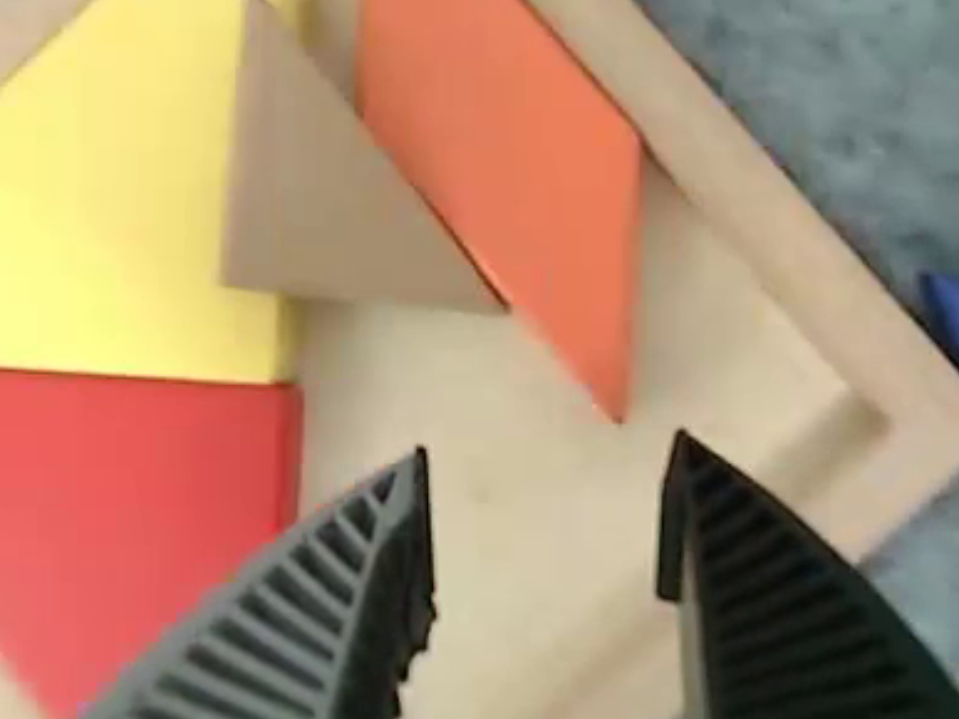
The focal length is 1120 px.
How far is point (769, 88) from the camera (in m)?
0.148
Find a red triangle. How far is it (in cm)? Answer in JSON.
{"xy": [35, 497], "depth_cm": 14.1}
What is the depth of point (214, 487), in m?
0.141
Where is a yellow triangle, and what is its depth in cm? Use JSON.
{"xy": [60, 224], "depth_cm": 14.1}
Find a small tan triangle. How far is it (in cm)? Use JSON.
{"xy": [333, 197], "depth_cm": 13.9}
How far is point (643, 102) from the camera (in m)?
0.144
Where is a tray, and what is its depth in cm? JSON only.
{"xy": [776, 246], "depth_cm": 14.3}
